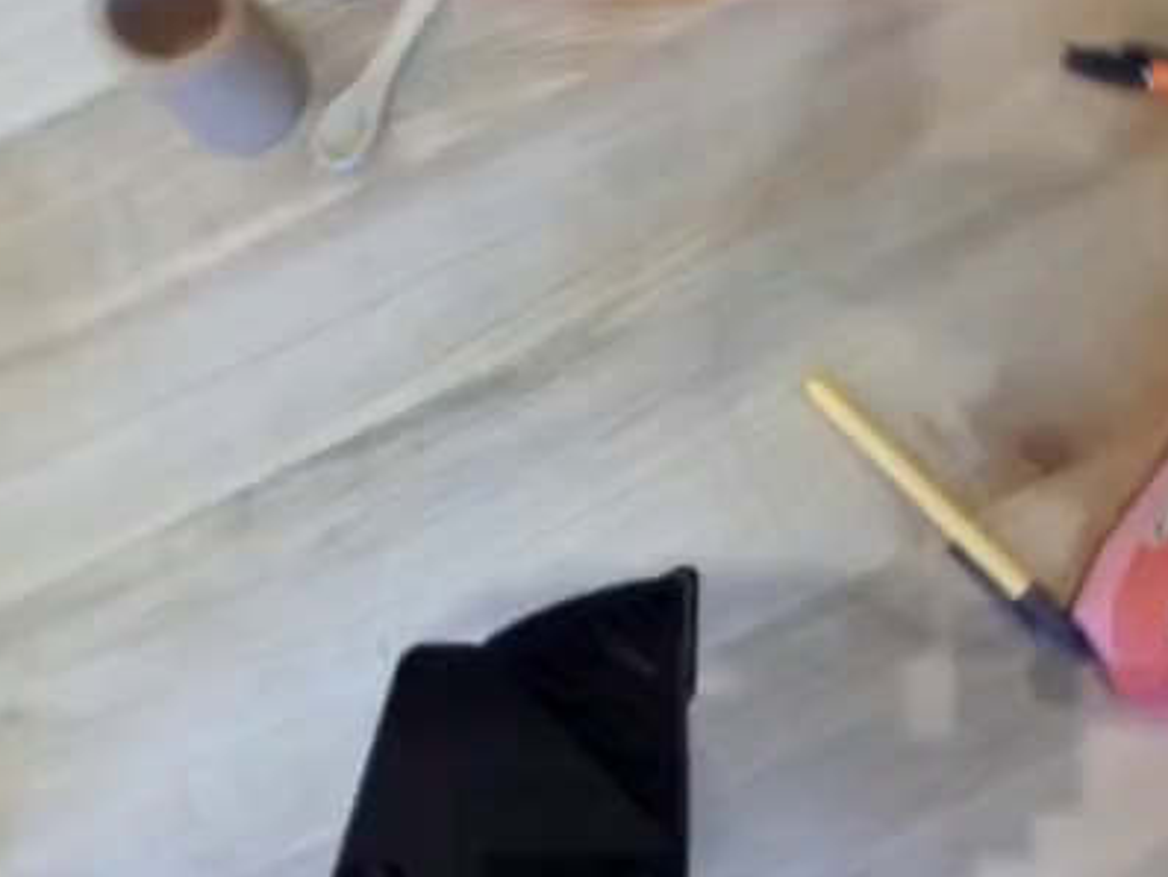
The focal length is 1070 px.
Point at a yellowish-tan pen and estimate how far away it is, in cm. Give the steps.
Position in the image: (1037, 607)
Edges: (809, 379), (1083, 654)
Apparent size = sqrt((1083 - 809)^2 + (654 - 379)^2) = 388 px
Real size: about 14.6 cm
Depth = focal length * real size / apparent size = 1070 * 14.6 / 388 = 40.3 cm
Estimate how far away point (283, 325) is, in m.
0.439
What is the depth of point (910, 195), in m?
0.427
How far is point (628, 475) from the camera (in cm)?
41.9
